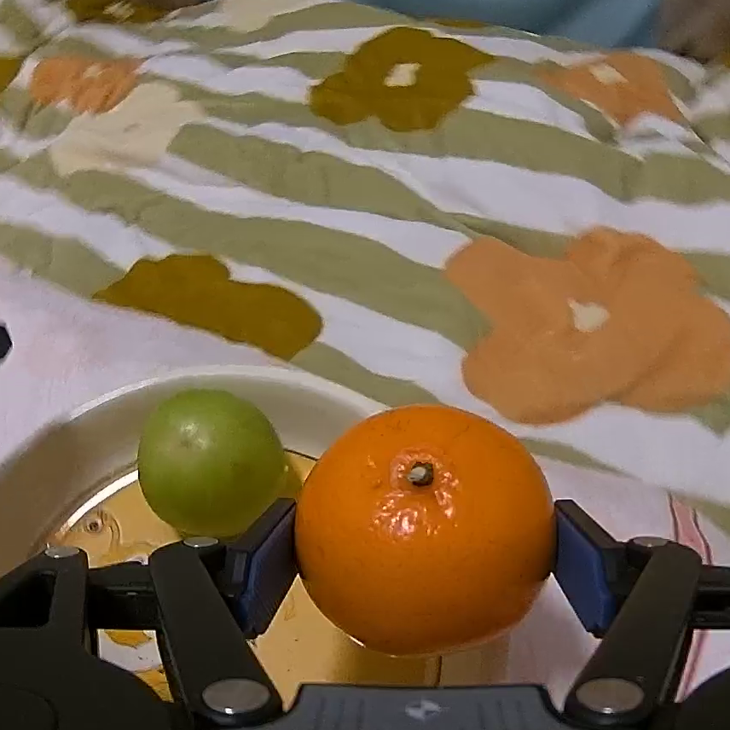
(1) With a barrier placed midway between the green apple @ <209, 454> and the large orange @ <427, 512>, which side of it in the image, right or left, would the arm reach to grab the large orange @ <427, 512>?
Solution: right
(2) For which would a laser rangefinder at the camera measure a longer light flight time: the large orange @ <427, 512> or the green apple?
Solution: the green apple
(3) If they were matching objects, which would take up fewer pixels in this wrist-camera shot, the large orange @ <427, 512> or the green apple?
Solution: the green apple
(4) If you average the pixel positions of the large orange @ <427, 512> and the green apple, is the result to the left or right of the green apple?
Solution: right
